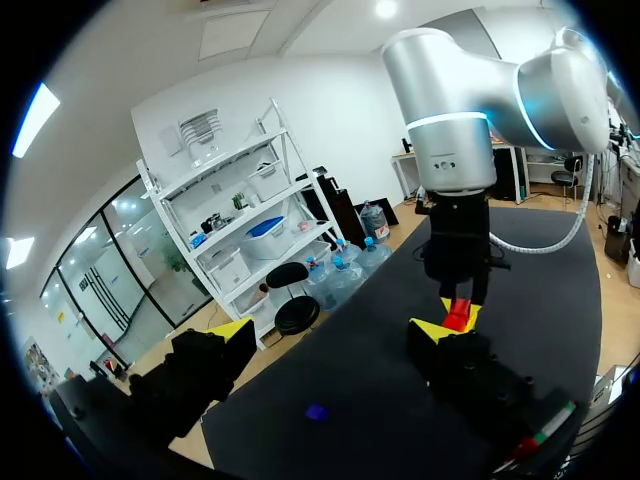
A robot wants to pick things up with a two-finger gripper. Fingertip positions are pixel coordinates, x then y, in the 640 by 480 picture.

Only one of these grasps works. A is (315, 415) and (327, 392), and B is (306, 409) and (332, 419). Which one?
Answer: B

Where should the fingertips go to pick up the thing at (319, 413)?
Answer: [[313, 426], [325, 403]]

